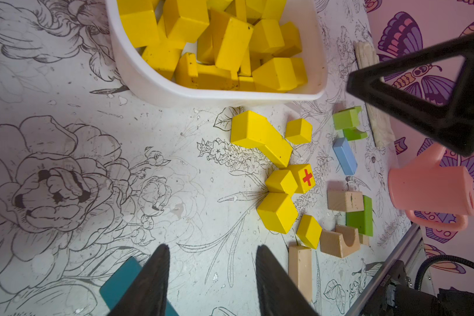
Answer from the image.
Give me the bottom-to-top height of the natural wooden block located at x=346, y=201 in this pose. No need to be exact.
30 mm

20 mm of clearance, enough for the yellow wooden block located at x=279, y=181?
no

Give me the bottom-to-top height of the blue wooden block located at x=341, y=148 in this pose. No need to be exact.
15 mm

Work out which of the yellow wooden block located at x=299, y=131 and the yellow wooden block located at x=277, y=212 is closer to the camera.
the yellow wooden block located at x=277, y=212

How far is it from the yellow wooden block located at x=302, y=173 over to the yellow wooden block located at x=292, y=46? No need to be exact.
151 mm

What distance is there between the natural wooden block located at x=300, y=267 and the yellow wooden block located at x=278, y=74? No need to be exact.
220 mm

